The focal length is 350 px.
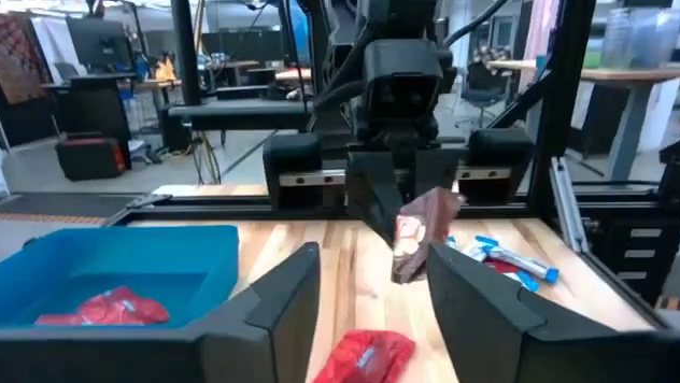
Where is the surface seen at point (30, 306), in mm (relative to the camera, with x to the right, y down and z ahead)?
(-370, 137, 415)

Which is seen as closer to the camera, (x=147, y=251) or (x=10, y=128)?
(x=147, y=251)

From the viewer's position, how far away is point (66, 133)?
3.65m

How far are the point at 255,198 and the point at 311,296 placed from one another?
0.60 metres

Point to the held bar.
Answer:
(419,232)

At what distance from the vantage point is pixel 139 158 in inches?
158.14

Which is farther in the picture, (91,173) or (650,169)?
(91,173)

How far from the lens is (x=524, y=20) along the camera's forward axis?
13.199 feet

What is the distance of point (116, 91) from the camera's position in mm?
3636

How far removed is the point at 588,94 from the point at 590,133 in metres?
0.37

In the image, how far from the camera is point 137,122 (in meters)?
4.27

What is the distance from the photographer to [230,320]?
60 mm

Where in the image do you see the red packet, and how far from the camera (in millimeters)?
(370, 354), 322 millimeters

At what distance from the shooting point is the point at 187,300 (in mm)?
419

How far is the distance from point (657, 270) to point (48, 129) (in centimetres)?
593.1

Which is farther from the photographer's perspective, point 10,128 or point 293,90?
point 10,128

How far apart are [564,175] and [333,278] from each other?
390mm

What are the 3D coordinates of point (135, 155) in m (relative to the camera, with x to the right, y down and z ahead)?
(-2.320, -0.407, 3.948)

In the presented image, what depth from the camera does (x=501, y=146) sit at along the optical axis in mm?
234
